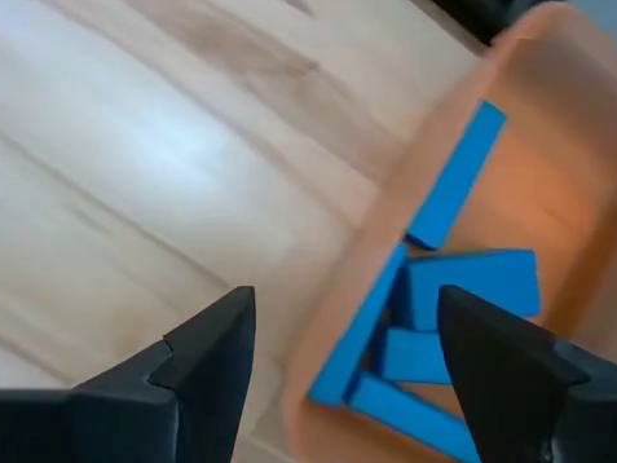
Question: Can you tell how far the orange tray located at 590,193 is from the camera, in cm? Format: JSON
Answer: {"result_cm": 23.2}

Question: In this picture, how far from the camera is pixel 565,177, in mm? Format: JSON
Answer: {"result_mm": 229}

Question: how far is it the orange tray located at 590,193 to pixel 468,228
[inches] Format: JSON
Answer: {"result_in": 3.1}

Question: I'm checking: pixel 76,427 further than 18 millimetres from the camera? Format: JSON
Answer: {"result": true}

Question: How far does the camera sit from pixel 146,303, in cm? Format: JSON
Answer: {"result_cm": 18.3}

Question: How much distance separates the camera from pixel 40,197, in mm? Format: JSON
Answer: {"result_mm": 175}

